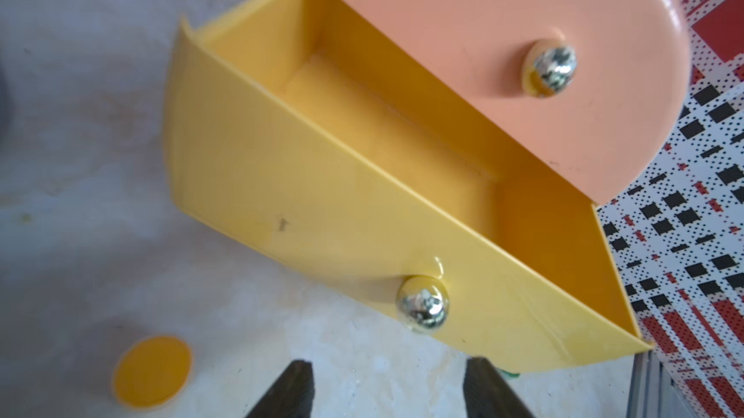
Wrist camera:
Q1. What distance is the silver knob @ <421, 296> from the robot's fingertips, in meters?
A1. 0.03 m

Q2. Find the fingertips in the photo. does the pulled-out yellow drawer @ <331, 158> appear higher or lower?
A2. higher

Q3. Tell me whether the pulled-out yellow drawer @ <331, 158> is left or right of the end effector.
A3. left

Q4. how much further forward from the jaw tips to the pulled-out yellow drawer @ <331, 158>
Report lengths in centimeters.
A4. 2 cm

